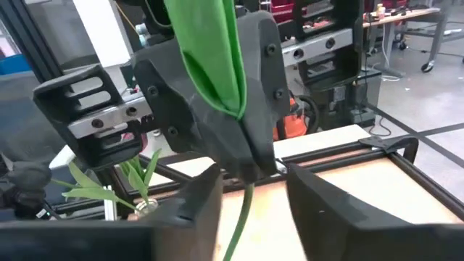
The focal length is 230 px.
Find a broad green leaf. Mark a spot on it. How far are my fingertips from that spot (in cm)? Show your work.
Where the fingertips would meet: at (255, 171), depth ≈ 10.9 cm
Broad green leaf: at (85, 182), depth ≈ 36.1 cm
Ahead = object depth - fingertip depth = 36.1 - 10.9 = 25.2 cm
Right of the fingertips ≈ -23.9 cm
Down from the fingertips ≈ 6.0 cm
Total distance = √(ahead² + right² + down²) = √(25.2² + (-23.9)² + 6.0²) = 35.2 cm
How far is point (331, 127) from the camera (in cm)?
228.0
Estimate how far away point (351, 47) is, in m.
0.140
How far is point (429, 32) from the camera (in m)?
3.039
